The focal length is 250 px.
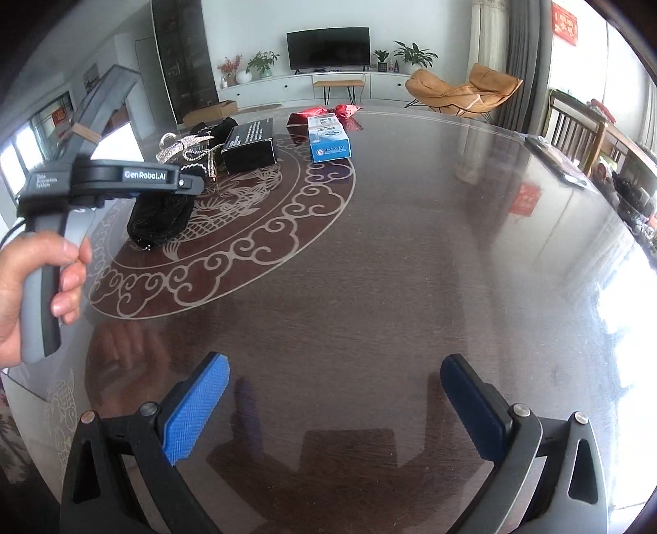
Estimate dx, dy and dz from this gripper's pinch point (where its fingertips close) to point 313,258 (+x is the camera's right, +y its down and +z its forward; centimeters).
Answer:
(-1.3, -5.2, 3.3)

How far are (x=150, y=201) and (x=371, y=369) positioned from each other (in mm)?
211

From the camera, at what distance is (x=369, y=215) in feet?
0.612

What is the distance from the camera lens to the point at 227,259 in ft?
0.550

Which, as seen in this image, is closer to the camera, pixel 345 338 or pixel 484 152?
pixel 345 338

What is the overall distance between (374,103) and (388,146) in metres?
2.509

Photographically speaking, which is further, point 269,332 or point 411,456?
point 269,332

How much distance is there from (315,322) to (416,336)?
54 millimetres

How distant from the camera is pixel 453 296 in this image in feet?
0.454

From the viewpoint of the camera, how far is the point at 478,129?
1.146ft

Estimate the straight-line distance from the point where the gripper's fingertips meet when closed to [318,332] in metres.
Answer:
0.013

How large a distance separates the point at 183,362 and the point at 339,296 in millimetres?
99

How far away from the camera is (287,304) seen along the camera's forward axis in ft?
0.464

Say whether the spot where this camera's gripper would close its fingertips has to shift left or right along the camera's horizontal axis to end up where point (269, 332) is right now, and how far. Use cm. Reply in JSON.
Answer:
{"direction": "left", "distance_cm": 3.5}

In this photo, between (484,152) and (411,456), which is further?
(484,152)

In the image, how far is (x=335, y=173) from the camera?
23.1 cm

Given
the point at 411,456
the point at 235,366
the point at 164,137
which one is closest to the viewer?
the point at 411,456

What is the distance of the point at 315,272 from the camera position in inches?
6.10

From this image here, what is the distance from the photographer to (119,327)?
135 millimetres

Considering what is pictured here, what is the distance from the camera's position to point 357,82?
184.3cm

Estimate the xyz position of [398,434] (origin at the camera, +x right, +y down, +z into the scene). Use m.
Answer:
(0.029, 0.068, 0.095)

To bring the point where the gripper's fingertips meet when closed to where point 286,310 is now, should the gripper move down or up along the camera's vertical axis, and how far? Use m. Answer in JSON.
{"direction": "up", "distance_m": 0.020}

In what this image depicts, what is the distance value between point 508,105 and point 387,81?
121.7 cm

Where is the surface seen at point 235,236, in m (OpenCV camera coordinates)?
(-0.075, -0.034, 0.182)

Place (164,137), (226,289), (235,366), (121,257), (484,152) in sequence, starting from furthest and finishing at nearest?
1. (484,152)
2. (164,137)
3. (121,257)
4. (226,289)
5. (235,366)

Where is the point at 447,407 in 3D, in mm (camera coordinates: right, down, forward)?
(55, 60, 100)

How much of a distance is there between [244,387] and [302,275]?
0.245 ft
